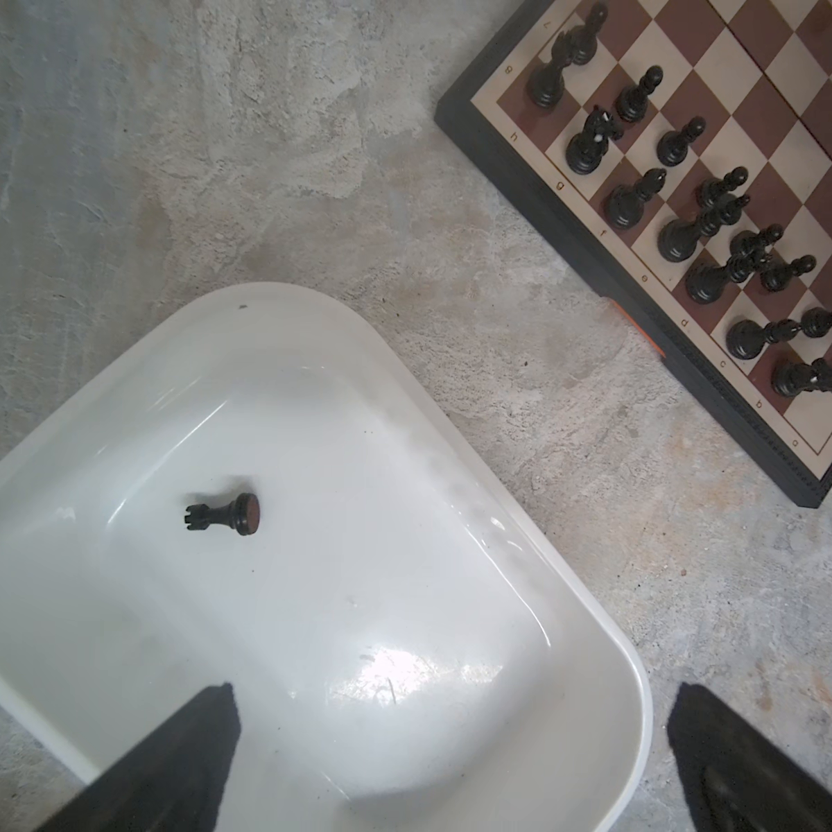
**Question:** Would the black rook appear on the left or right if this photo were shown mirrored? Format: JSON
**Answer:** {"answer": "right"}

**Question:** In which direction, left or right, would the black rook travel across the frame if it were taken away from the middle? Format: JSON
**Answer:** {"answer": "left"}

